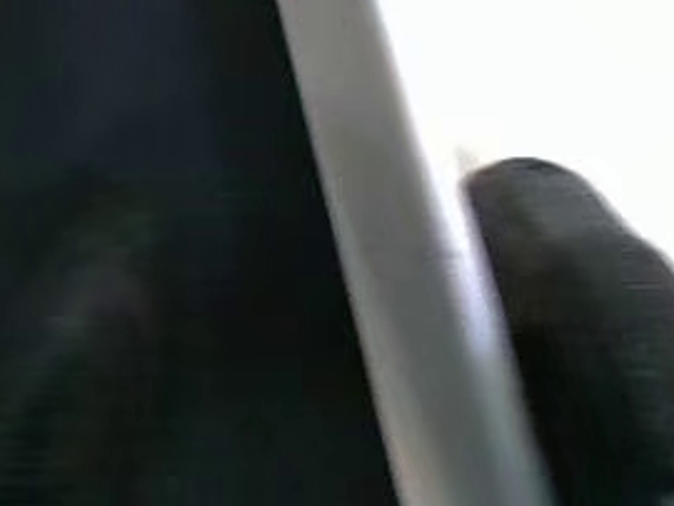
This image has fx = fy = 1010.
Along the camera's viewing axis, the surface at [512, 277] is 8.1 centimetres out.
Along the camera's viewing axis, the surface at [220, 33] is 11.6 centimetres out.
Along the camera's viewing axis, the surface at [255, 205] is 11.0 centimetres out.
Along the camera's viewing axis, the surface at [205, 290] is 10.6 centimetres out.
Along the camera's viewing axis, the surface at [16, 502] is 6.4 centimetres out.
Along the camera's viewing axis, the surface at [275, 257] is 10.7 centimetres out.
